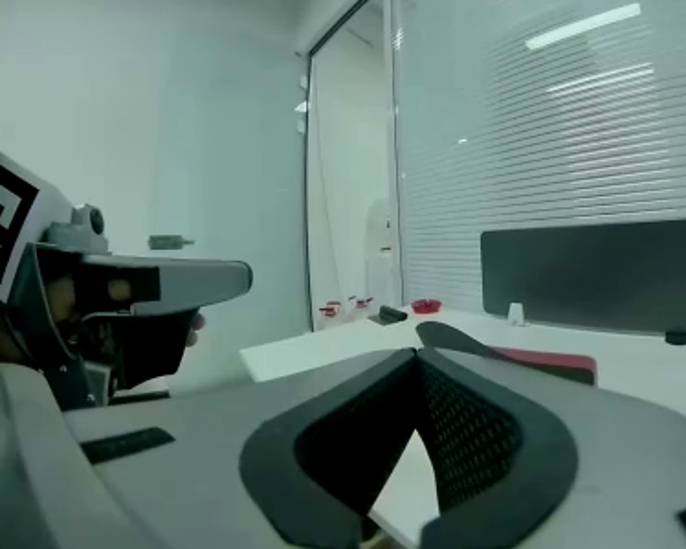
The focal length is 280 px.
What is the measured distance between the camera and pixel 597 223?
1.476 feet

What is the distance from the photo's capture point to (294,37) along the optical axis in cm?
162.2

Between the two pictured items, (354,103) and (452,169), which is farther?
(354,103)

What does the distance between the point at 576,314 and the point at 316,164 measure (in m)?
1.867

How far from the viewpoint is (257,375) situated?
1.903 ft

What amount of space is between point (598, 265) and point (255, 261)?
1.660 m

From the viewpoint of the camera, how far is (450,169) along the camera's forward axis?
0.794 m

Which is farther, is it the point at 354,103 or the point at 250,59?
the point at 354,103

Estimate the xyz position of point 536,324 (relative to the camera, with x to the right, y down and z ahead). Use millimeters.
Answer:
(477, 149, 600)

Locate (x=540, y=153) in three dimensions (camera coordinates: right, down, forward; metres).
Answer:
(0.493, -0.296, 0.534)

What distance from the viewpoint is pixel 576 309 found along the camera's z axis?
500mm

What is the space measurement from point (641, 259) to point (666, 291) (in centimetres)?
8.6

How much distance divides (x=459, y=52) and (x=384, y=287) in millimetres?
1835

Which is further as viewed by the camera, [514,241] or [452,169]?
[452,169]

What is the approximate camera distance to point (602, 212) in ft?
1.425

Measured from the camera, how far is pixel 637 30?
23.2 cm

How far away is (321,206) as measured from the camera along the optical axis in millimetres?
2094
